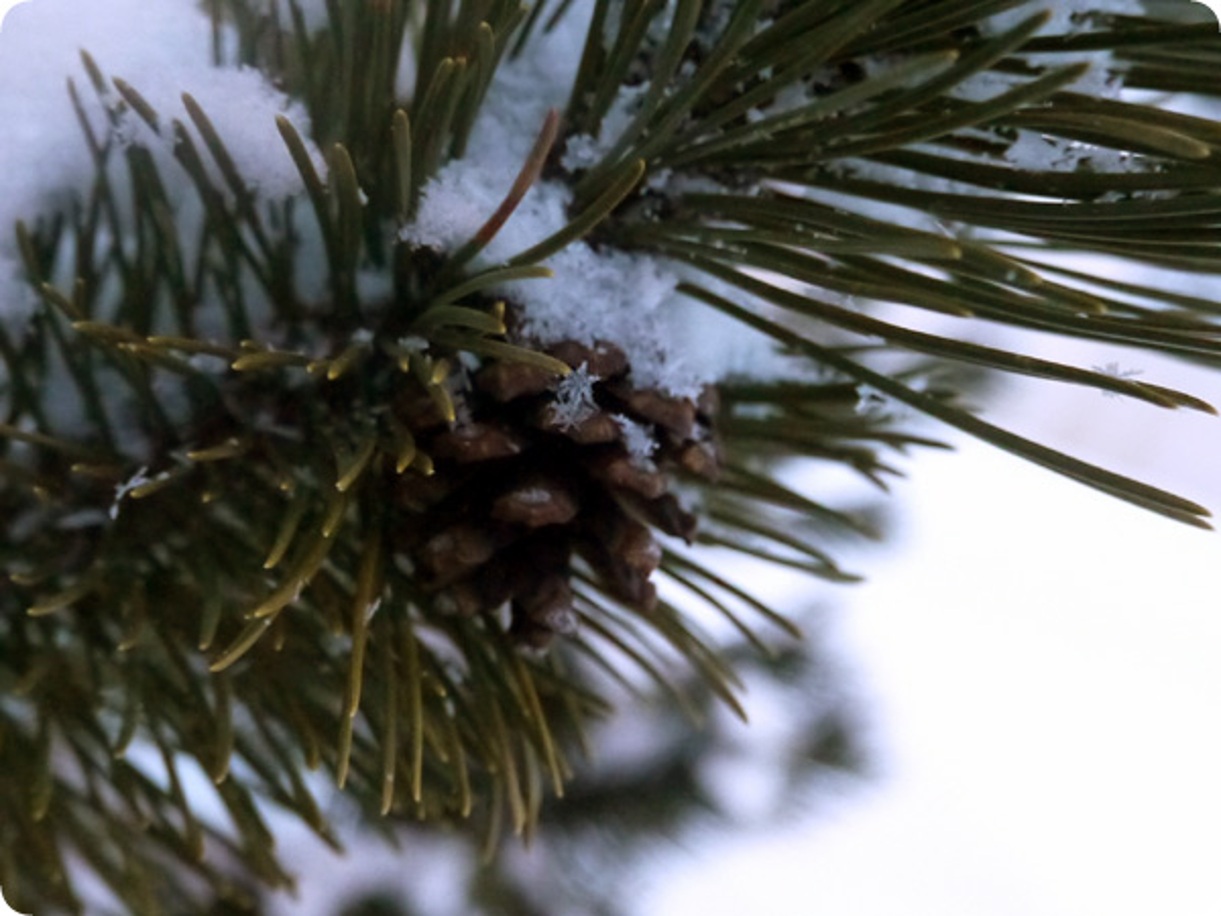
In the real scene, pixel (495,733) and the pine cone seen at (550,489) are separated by 0.032 m, point to point.
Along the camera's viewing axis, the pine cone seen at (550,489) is 0.194 m out.
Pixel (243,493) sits 0.212 m from the camera.
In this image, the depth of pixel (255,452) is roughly 0.207 m.
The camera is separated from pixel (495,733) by 0.209 m.
